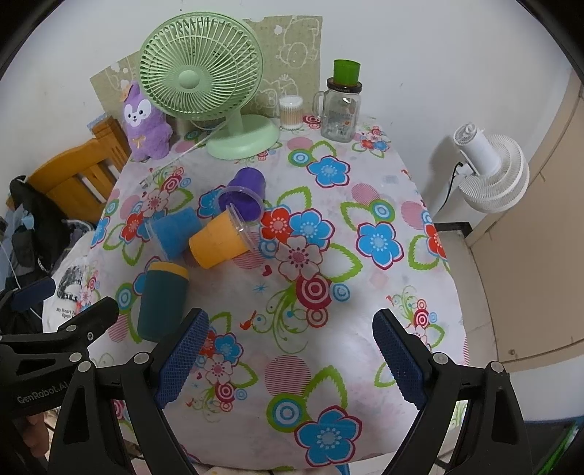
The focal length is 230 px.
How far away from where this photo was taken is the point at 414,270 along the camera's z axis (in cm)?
32.1

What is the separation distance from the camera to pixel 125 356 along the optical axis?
0.870ft

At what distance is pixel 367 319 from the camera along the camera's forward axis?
0.290 metres

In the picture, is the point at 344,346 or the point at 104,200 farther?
the point at 104,200

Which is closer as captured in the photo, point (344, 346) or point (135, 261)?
point (344, 346)

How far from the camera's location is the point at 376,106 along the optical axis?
0.512m

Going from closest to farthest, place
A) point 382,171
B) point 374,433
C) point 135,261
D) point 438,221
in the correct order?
1. point 374,433
2. point 135,261
3. point 382,171
4. point 438,221

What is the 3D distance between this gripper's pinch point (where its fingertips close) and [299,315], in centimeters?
17.7

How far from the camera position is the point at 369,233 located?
35.4cm

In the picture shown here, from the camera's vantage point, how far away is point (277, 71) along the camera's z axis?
419 mm

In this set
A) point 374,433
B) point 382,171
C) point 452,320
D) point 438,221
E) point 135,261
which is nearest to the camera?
point 374,433

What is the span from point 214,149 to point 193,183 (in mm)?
101

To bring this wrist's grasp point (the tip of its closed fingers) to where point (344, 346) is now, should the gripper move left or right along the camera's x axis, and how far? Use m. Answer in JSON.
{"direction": "right", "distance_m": 0.071}

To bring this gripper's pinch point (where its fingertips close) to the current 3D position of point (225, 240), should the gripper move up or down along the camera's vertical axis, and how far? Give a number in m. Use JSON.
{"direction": "up", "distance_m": 0.050}

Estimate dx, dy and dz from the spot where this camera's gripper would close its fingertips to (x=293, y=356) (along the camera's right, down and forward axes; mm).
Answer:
(3, 103, 143)

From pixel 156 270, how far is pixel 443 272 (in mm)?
446

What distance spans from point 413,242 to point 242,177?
30.6 cm

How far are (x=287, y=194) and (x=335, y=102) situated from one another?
22.8cm

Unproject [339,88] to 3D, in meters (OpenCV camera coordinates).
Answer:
(0.098, -0.317, 0.353)

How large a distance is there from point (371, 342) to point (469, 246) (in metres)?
1.373

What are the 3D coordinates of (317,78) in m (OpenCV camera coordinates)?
(0.069, -0.431, 0.443)

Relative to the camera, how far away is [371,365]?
0.260 m

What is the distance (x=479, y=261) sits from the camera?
105.2cm

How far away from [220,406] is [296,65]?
0.685 m

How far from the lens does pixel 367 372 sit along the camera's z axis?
0.256 m

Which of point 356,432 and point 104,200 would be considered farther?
point 104,200

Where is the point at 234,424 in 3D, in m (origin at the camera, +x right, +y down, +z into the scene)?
(-0.075, 0.232, 0.227)
